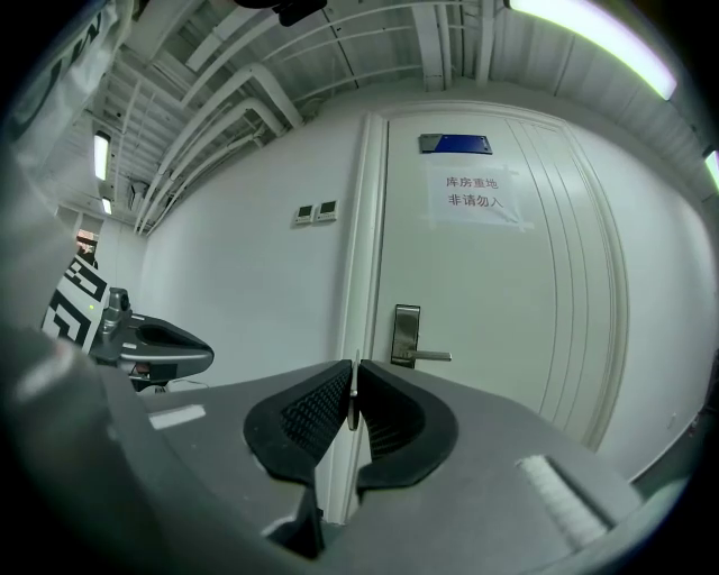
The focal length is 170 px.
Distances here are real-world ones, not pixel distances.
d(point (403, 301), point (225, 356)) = 93.0 centimetres.
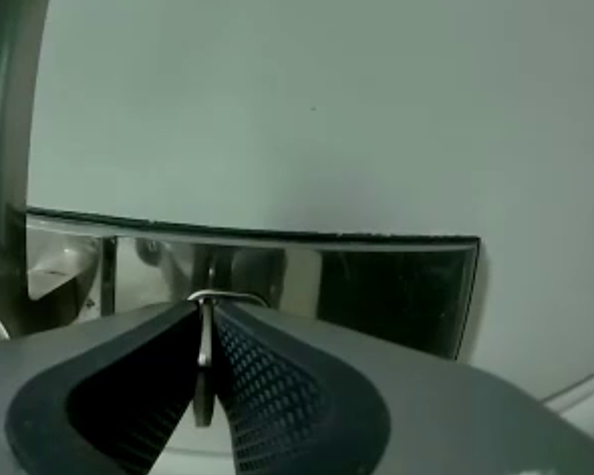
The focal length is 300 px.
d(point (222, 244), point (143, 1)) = 12.3 centimetres.
